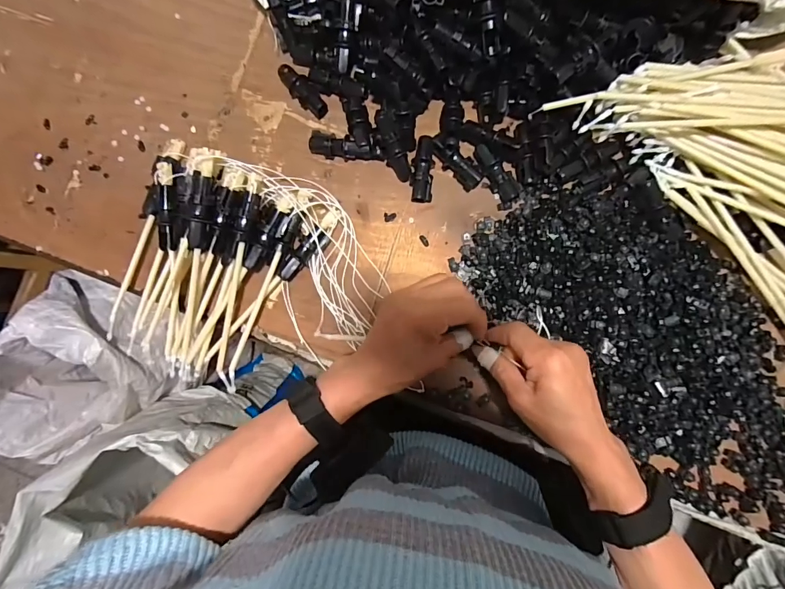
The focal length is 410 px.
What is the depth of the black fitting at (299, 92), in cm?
44.8
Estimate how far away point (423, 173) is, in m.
0.419
